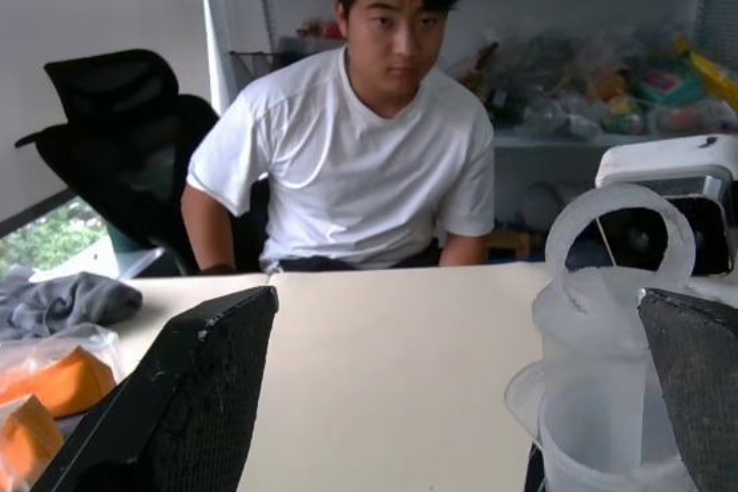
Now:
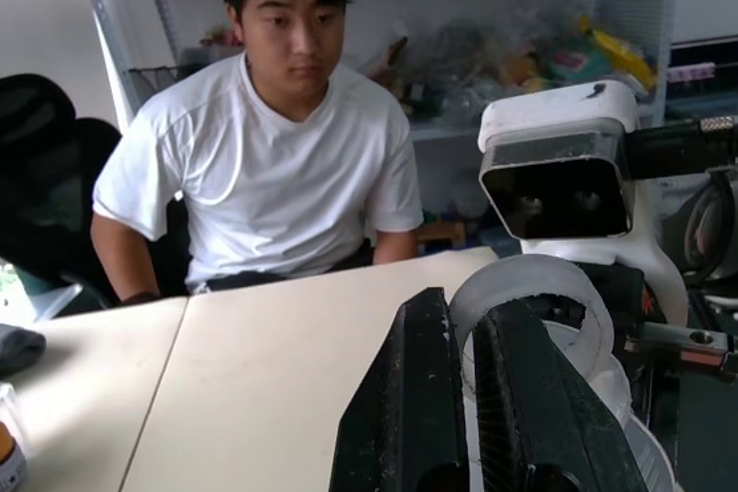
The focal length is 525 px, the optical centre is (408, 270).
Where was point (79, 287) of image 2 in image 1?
[160, 251]
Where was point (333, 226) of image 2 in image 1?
[405, 223]
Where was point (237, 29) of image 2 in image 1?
[342, 26]
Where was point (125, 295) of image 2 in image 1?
[205, 265]
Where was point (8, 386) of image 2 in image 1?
[114, 334]
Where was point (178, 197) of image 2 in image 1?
[262, 178]
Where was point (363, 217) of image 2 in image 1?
[435, 217]
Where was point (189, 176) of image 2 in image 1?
[278, 159]
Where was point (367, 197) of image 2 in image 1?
[442, 198]
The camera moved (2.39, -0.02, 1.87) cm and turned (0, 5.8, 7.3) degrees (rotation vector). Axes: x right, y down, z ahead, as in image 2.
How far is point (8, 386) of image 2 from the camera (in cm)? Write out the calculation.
Same point in image 1: (114, 334)
Lens distortion: too large to triangulate
Depth ≈ 41.2 cm
